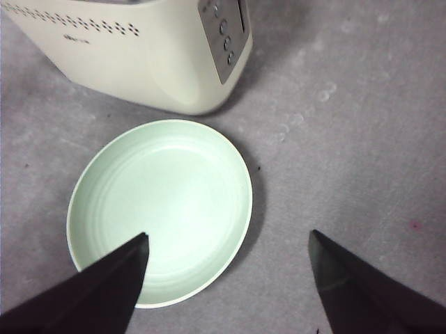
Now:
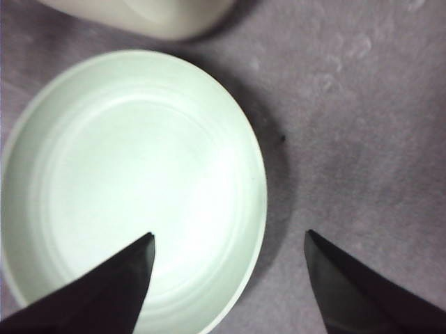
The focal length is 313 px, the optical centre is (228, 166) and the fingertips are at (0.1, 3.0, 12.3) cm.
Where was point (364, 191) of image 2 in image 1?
[307, 193]
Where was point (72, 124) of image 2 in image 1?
[123, 165]
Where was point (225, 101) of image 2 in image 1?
[226, 144]
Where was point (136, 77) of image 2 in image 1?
[169, 134]
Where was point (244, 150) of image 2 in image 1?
[237, 172]
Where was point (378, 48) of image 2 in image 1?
[307, 119]
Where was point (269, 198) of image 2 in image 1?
[253, 200]
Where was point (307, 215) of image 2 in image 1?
[276, 210]
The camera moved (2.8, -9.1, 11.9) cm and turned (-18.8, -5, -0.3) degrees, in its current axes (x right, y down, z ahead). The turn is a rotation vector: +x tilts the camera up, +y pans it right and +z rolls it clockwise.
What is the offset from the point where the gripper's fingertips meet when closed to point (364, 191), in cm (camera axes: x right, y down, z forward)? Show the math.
In image 1: (307, 193)
Lens distortion: small
Without the rotation = (307, 193) rotated by (18.8, 5, 0.3) degrees = (340, 88)
Parallax in y = 88 - 191 = -103 px
Pixels from centre = 88 - 166 = -78 px
Depth = (focal length · move down - pixels from centre · move ahead) / parallax = (313 · (-9.1) - (-78) · 11.9) / (-103) = (-2848.3 - (-928.2)) / (-103) = -1920.1 / (-103) = 18.6 cm
Right of the camera = (x - centre x) · depth / focal length = (364 - 228) · 18.6 / 313 = 8.1 cm
Down from the camera = (y - centre y) · depth / focal length = (191 - 166) · 18.6 / 313 = 1.5 cm
From the fingertips = (right, down, depth) - fingertips = (8.1, 1.5, 18.6) - (0.1, 3.0, 12.3) = (8.0, -1.5, 6.3) cm
If I closed now, would that point be between the fingertips? no
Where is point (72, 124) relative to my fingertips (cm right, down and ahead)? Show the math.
In image 1: (123, 165)
Lens distortion: small
Without the rotation = (123, 165) rotated by (18.8, 5, 0.3) degrees = (148, 59)
Parallax in x = 148 - 72 = 76 px
Pixels from centre = 148 - 228 = -80 px
Depth = (focal length · move right - pixels from centre · move ahead) / parallax = (313 · 2.8 - (-80) · 11.9) / 76 = (876.4 - (-952)) / 76 = 1828.4 / 76 = 24.1 cm
Right of the camera ≈ -11.9 cm
Down from the camera ≈ -3.1 cm
From the fingertips = (right, down, depth) - fingertips = (-11.9, -3.1, 24.1) - (0.1, 3.0, 12.3) = (-12.0, -6.1, 11.8) cm
If I closed now, would that point be between the fingertips? no
